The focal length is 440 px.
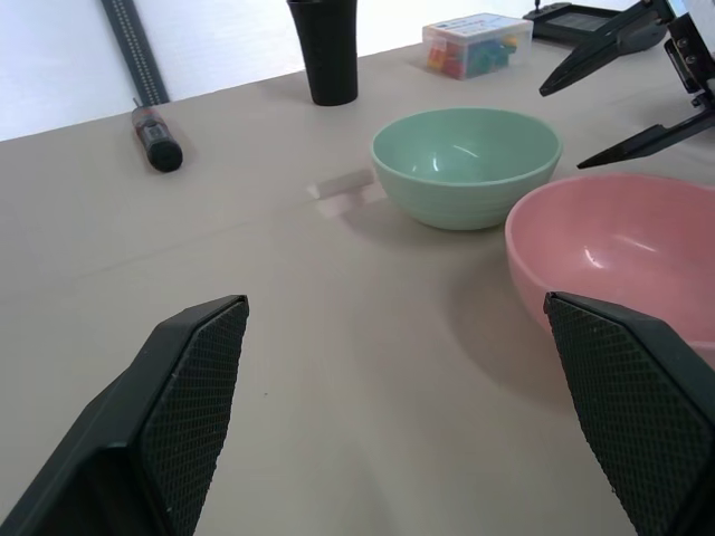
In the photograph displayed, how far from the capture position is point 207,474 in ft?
0.245

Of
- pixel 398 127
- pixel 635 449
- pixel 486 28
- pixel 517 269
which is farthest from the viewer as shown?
pixel 486 28

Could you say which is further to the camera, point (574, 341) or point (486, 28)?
point (486, 28)

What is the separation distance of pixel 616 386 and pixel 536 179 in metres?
0.231

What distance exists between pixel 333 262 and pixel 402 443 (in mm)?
150

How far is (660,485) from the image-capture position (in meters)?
0.065

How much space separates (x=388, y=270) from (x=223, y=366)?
229 millimetres

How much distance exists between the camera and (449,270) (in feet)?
0.975

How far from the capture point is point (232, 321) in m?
0.093

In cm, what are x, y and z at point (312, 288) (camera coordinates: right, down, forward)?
(-3.0, 1.3, 30.4)

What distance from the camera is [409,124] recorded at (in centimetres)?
37.1

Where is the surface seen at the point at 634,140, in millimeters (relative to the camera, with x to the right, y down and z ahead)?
(188, -89, 297)

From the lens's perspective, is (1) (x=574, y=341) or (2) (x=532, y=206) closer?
(1) (x=574, y=341)

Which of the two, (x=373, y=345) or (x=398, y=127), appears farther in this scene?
(x=398, y=127)

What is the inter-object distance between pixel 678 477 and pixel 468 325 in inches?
7.81

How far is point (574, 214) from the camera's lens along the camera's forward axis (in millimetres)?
272

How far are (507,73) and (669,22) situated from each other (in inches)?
15.55

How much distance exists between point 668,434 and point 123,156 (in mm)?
612

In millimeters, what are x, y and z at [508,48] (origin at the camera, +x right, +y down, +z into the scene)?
(220, -321, 635)

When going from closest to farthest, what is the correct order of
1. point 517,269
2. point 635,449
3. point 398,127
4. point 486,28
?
point 635,449 → point 517,269 → point 398,127 → point 486,28

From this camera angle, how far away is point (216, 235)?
0.378 meters

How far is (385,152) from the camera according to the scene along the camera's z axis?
35.8 cm

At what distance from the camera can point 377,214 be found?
367mm
